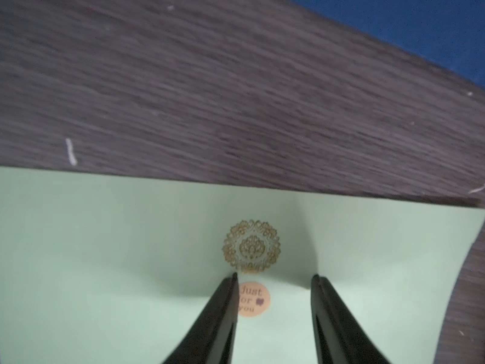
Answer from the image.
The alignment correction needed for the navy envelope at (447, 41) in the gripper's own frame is 7.0 centimeters to the right and 9.6 centimeters up.
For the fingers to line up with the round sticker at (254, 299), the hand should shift 0.8 centimeters to the left.
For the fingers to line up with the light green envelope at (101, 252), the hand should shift 7.2 centimeters to the left.
